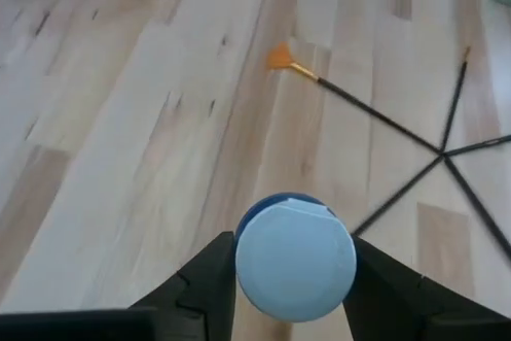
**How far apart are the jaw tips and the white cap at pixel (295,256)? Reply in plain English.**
roughly 1.3 inches

